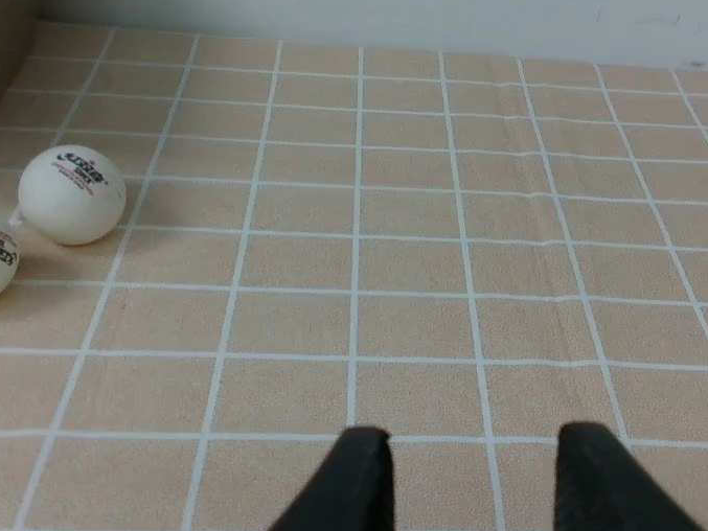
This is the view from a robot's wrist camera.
farther from viewpoint the spot at 625,525 vs the spot at 260,362:
spot at 260,362
Distance (the spot at 668,373, the spot at 625,525) (centimeters):
28.3
the spot at 668,373 camera depth (centimeters):
35.3
point-to-point distance the spot at 321,123–the spot at 260,362 (centimeters):
18.5
the spot at 271,203 distance from lens (centimeters):
43.8
